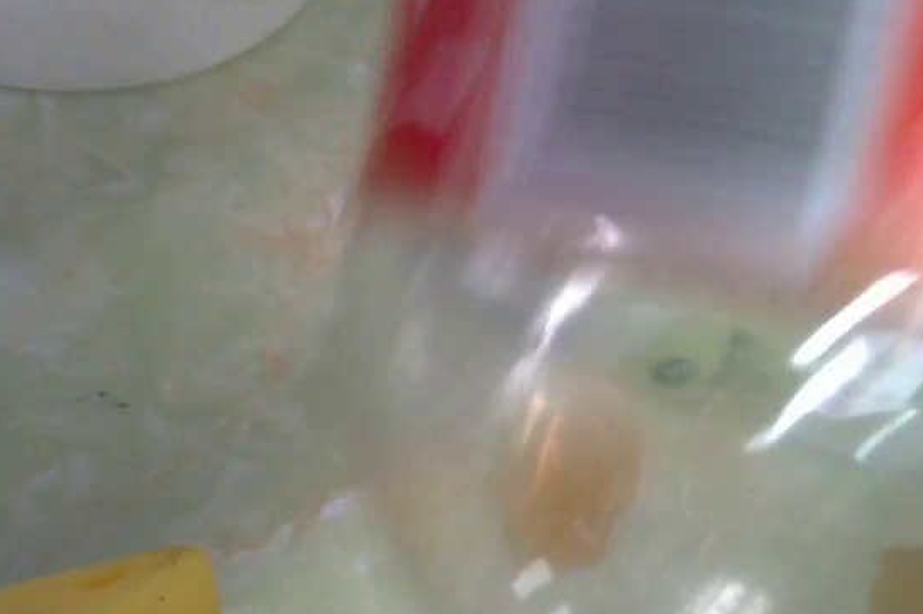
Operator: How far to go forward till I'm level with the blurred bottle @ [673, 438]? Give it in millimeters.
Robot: around 148 millimeters
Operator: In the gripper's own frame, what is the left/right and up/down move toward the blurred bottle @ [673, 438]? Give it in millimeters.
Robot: right by 51 millimeters / down by 96 millimeters
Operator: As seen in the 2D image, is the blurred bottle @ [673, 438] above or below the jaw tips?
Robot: above
